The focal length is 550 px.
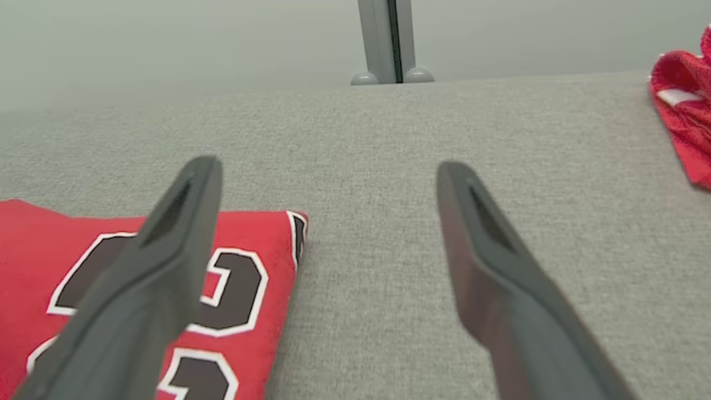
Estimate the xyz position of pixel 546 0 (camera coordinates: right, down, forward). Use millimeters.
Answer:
(227, -238, 639)

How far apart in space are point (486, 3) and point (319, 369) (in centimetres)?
56.3

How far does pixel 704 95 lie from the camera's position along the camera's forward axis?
314 mm

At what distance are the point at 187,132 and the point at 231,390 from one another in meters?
0.248

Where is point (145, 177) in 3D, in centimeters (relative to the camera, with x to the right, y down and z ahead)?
(-13.2, -1.4, 33.9)

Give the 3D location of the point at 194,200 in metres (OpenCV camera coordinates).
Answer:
(-0.027, 0.000, 0.091)

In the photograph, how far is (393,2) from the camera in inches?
26.92

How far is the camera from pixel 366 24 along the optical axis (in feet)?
2.270

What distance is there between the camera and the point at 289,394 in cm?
20.6

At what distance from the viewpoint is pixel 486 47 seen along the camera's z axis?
0.687 m

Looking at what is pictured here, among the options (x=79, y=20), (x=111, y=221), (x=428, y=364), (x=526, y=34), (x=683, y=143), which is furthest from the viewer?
(x=79, y=20)

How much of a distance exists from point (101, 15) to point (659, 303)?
2.512 ft

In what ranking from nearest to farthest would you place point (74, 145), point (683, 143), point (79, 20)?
point (683, 143)
point (74, 145)
point (79, 20)

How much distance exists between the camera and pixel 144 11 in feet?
2.373

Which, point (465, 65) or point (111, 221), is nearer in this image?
point (111, 221)

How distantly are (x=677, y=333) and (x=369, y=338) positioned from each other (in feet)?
0.369

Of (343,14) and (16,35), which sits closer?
(343,14)

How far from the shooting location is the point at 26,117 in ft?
1.539

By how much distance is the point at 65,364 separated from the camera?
65mm

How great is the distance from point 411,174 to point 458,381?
0.425 feet

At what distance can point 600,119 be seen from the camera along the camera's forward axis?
0.335m

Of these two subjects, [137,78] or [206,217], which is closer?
[206,217]

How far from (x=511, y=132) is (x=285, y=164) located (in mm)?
139
